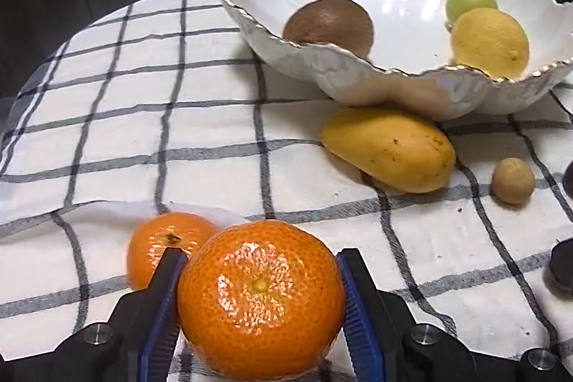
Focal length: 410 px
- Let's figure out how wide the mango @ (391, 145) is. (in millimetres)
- 39 mm
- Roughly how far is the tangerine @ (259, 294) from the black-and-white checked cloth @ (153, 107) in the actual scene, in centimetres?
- 21.6 cm
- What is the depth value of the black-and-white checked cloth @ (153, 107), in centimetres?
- 28.3 cm
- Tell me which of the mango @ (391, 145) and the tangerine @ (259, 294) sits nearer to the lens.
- the tangerine
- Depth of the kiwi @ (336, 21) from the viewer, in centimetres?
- 24.2 cm
